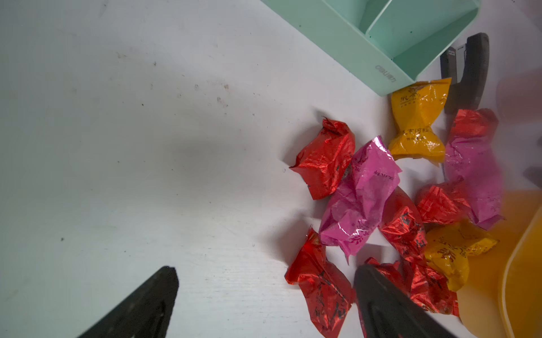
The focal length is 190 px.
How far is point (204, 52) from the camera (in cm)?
17.9
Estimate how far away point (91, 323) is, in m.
0.141
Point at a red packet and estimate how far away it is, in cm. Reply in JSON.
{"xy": [326, 288], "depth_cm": 17.2}
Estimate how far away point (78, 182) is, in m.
0.142
